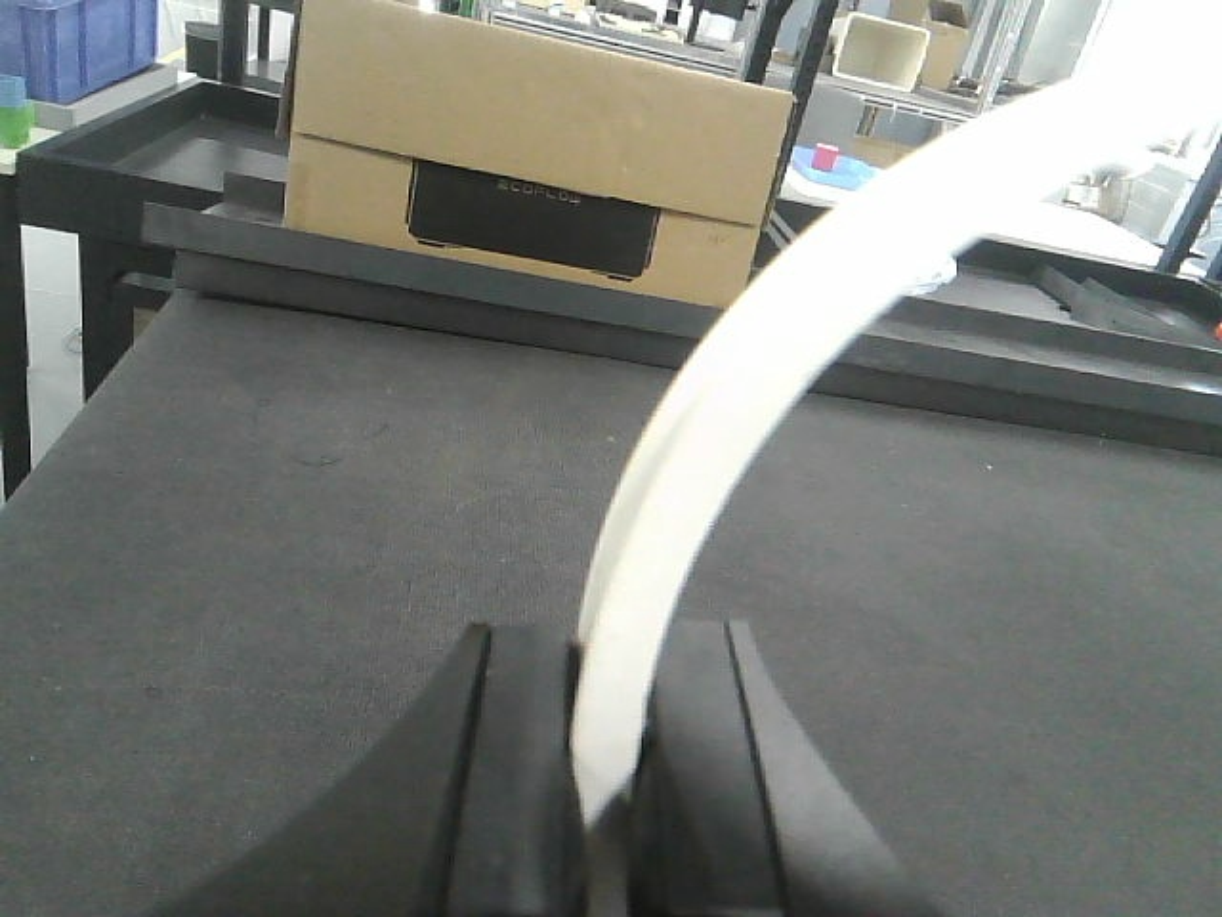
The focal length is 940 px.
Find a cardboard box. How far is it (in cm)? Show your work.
Location: (455, 138)
Edge pixels: (294, 105), (766, 198)
Size in pixels = sqrt((766 - 294)^2 + (198 - 105)^2) = 481 px
Actual size ≈ 44.9 cm
Depth = focal length * actual size / size in pixels = 940 * 44.9 / 481 = 87.7 cm
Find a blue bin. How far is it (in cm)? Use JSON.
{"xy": [69, 46], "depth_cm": 135.3}
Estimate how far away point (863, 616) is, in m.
0.677
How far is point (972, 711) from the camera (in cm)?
61.2
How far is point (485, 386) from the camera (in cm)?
86.1
